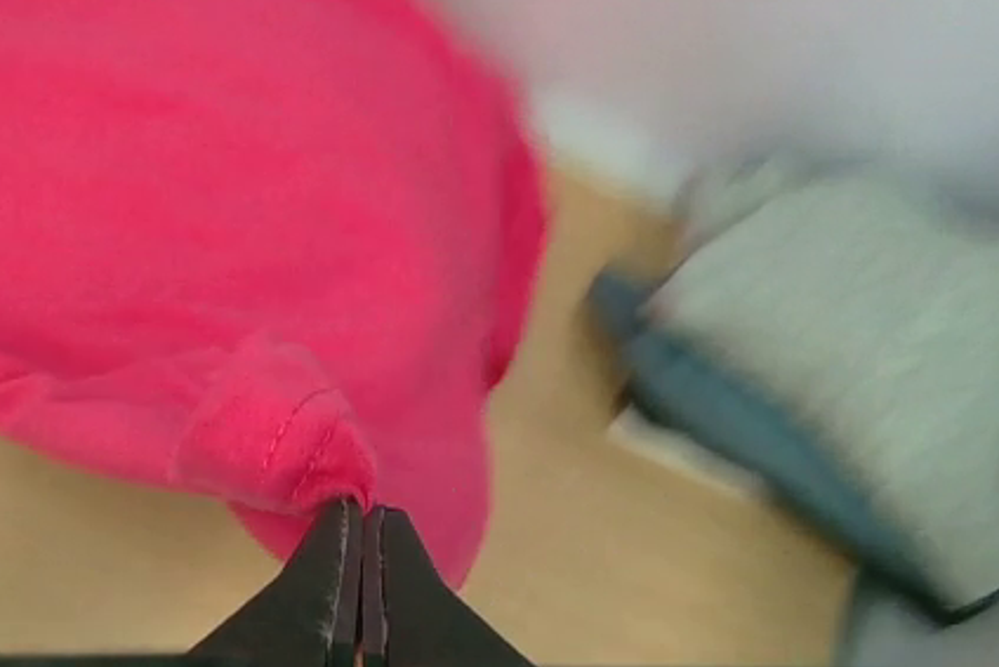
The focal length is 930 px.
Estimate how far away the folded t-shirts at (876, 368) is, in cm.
47.3
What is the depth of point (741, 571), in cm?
54.6
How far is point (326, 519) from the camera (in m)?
0.134
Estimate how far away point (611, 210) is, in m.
0.620
